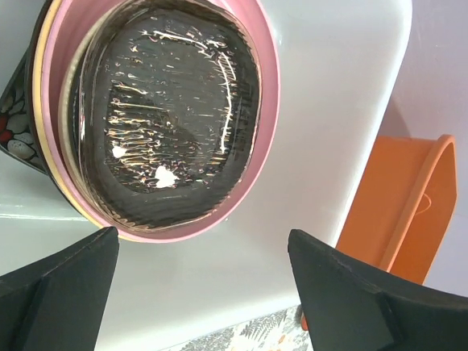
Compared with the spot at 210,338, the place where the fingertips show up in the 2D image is higher.
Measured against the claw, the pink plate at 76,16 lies left.
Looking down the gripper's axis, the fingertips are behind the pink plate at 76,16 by 3.5 in.
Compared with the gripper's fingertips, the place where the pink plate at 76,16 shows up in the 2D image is higher.
